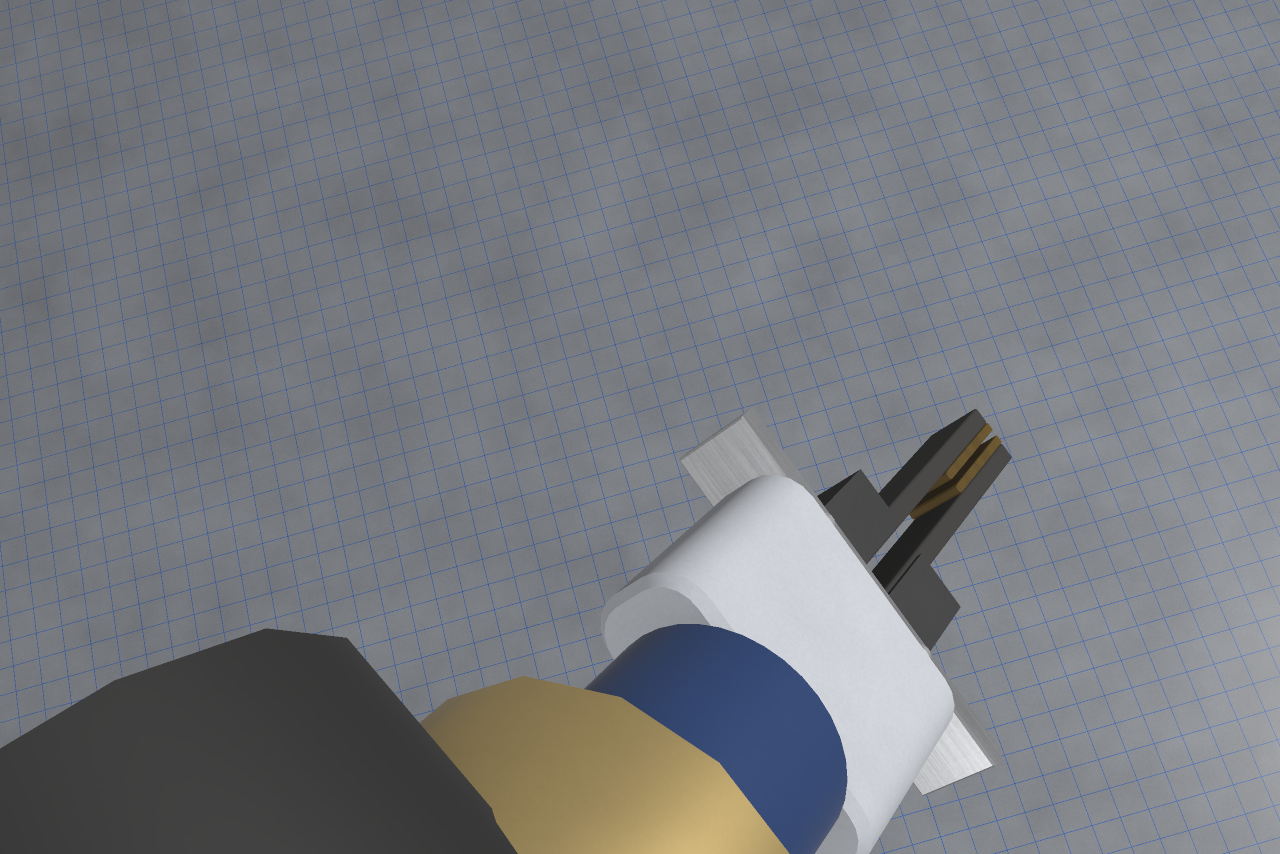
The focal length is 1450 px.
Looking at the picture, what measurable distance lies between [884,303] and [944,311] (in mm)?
33

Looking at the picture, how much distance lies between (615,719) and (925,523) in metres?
0.160

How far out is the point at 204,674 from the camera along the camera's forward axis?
0.549 ft

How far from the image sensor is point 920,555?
32.6cm

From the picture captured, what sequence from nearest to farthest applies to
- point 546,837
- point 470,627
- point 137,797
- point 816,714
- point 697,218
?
1. point 137,797
2. point 546,837
3. point 816,714
4. point 470,627
5. point 697,218

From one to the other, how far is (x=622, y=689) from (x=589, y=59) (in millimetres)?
679

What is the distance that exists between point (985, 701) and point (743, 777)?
516mm

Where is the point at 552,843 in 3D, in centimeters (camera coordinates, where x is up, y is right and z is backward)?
(-5.4, -1.1, -18.7)

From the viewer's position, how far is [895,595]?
0.311m

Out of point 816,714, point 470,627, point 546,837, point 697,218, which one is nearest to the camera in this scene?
point 546,837

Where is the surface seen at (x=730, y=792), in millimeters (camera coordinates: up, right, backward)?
(-52, 13, -206)

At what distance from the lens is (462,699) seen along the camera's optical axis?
226mm

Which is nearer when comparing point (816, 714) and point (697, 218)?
point (816, 714)

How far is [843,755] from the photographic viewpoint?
0.253 m

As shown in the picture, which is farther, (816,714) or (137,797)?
(816,714)

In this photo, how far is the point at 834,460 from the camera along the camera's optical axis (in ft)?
2.510

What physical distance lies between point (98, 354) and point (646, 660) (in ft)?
2.157

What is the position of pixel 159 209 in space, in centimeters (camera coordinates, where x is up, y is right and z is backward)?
(12.8, -28.3, -85.5)

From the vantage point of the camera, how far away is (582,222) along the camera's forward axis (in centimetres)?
82.8

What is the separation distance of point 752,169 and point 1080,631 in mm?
313

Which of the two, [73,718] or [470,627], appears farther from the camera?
[470,627]

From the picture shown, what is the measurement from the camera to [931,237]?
2.644 ft

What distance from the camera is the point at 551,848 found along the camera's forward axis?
0.186 metres
